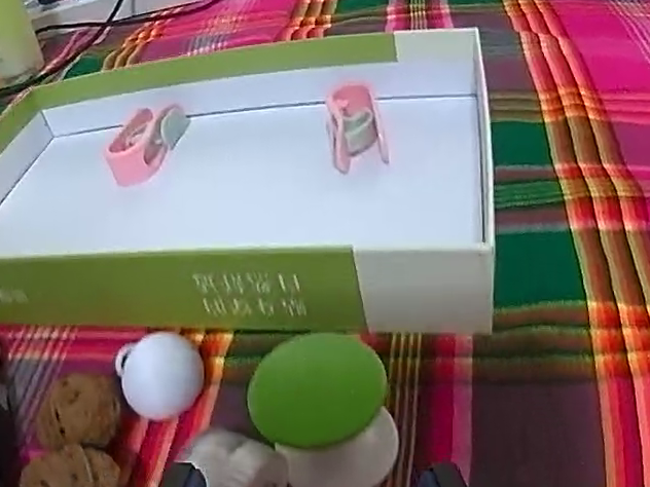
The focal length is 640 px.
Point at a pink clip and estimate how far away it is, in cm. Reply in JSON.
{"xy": [353, 113], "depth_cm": 25.6}
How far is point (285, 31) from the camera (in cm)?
36.2
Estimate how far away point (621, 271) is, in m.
0.190
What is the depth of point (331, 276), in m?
0.176
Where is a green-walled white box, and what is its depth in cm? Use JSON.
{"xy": [62, 220], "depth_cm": 27.5}
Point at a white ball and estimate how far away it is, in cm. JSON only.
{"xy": [158, 372], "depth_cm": 17.5}
